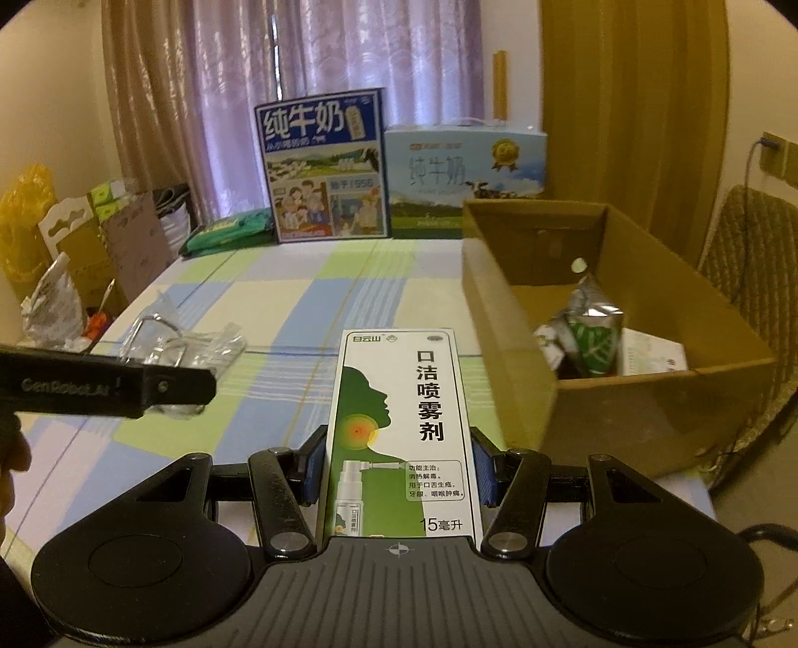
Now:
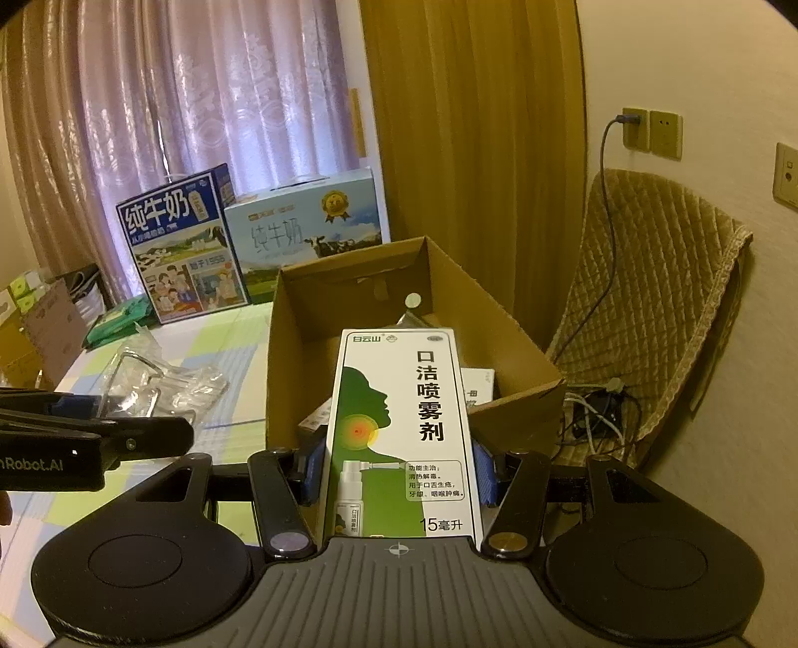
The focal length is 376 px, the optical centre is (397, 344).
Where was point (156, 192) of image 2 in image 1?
[307, 100]
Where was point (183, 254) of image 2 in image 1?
[325, 171]
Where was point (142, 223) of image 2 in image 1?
[283, 129]
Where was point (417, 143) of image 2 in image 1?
[578, 116]
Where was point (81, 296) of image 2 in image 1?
[167, 212]
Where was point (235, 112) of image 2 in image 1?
[360, 55]
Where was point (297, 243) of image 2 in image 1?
[456, 184]
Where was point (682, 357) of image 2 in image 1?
[789, 378]
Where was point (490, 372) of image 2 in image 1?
[678, 345]
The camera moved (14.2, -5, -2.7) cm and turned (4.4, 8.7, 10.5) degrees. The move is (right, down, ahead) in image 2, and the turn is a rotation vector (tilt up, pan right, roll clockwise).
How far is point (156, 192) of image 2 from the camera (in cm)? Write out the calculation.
Match in image 1: (307, 100)
Lens distortion: too large to triangulate
Depth ≈ 53.8 cm
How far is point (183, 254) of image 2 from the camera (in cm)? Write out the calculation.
Match in image 1: (325, 171)
Lens distortion: too large to triangulate
Depth ≈ 61.6 cm
